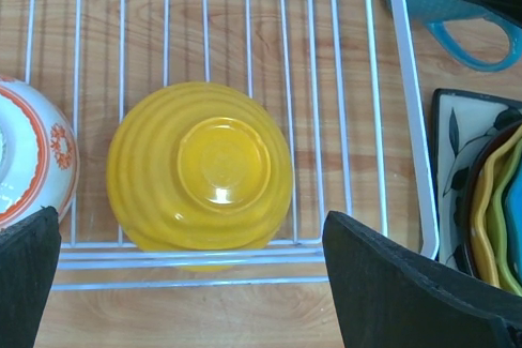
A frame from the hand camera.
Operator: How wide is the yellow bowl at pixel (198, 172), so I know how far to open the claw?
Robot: 11.6 centimeters
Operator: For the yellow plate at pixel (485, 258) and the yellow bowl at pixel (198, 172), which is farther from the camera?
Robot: The yellow plate
